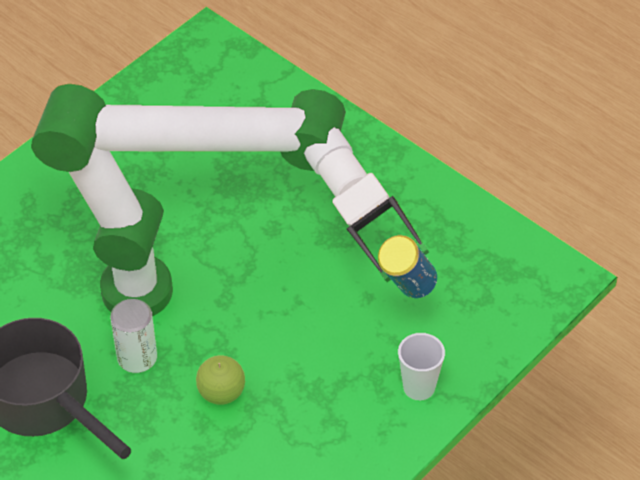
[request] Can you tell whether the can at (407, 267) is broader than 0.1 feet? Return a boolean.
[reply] True
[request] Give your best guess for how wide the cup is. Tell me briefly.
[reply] About 0.2 feet, judging by the image.
